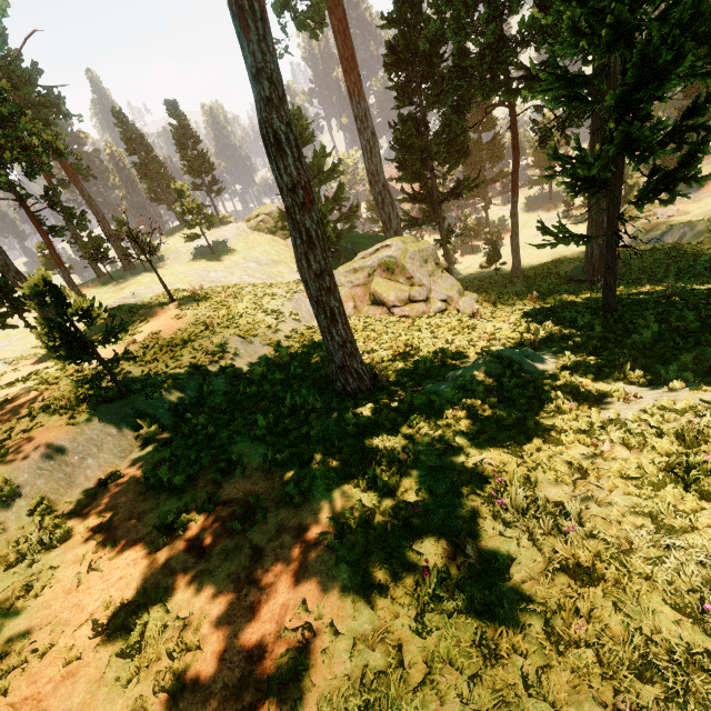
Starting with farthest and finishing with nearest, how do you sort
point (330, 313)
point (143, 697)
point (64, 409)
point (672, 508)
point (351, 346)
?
point (64, 409)
point (351, 346)
point (330, 313)
point (672, 508)
point (143, 697)

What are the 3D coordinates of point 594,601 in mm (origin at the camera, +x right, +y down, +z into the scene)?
(2365, 2431, 3512)

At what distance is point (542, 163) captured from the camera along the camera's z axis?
2425 inches

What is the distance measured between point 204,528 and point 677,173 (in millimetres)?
16634

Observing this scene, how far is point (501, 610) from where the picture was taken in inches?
146

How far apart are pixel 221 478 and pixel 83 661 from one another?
3142 millimetres

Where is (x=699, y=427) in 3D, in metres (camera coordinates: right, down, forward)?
(4.99, 1.04, 5.16)

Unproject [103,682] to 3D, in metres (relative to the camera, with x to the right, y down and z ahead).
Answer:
(-2.99, 3.89, 4.22)

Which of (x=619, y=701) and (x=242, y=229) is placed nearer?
(x=619, y=701)

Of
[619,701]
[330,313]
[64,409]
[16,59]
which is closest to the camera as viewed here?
[619,701]

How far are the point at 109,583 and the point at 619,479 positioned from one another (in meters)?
7.68

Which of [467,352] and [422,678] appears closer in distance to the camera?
[422,678]

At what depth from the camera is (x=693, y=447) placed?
16.7 ft

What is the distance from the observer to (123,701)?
3.99m

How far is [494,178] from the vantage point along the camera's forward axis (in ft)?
181

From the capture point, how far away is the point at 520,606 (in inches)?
145

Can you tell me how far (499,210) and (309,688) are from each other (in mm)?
76183

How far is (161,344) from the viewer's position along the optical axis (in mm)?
13125

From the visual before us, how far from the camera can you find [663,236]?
28.0 m

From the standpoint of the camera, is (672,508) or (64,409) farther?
(64,409)

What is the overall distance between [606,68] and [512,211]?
12302 mm

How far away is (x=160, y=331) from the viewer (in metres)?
15.9

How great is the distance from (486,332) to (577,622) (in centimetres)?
1047
